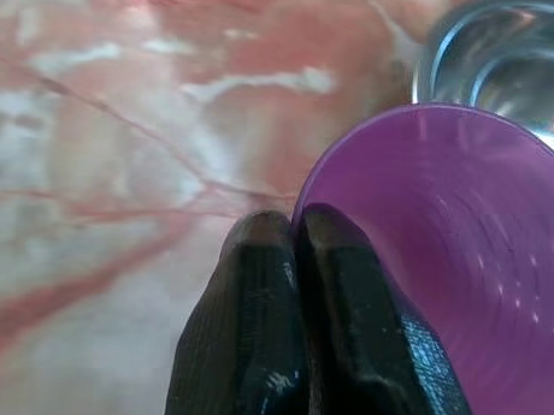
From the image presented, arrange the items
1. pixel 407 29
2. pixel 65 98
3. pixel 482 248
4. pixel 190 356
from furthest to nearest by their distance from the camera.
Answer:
pixel 407 29
pixel 65 98
pixel 482 248
pixel 190 356

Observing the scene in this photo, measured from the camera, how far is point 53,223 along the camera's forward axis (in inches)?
6.90

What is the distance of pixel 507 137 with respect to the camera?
115 millimetres

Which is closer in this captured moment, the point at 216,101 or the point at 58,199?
the point at 58,199

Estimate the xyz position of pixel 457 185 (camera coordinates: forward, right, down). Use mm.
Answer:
(132, 48, -6)

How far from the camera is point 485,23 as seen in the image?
8.28 inches

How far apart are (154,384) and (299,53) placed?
0.17 m

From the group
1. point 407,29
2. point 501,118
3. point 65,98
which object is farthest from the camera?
point 407,29

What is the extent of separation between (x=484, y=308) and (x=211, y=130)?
0.420 ft

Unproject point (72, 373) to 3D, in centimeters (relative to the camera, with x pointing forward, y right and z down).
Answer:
(15.6, -6.7, 5.4)

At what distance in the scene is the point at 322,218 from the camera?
9.0cm

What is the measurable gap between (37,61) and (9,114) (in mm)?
29

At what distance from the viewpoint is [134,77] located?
0.21 meters

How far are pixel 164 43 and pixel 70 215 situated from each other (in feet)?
0.31

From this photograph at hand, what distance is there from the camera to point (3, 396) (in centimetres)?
14.9

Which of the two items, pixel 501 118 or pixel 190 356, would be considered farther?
pixel 501 118

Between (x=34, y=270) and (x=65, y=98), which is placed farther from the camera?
(x=65, y=98)

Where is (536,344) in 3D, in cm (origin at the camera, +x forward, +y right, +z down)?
(11.9, 6.2, 3.3)

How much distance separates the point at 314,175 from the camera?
110 mm

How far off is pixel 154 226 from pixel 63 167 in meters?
0.04

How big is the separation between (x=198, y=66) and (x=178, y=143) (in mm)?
43

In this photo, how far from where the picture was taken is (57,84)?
0.20m

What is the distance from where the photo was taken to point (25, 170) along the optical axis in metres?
0.18
